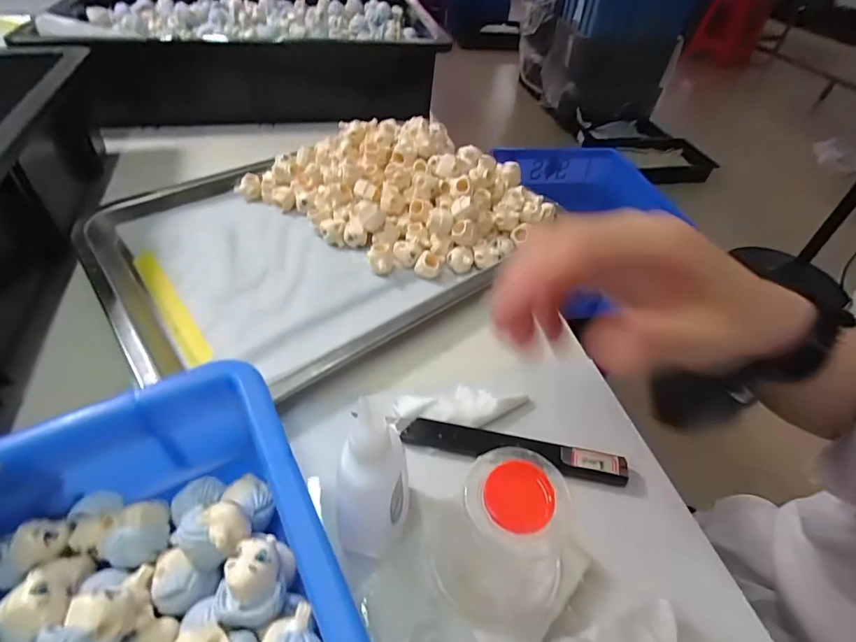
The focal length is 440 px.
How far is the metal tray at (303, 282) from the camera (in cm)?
36.4
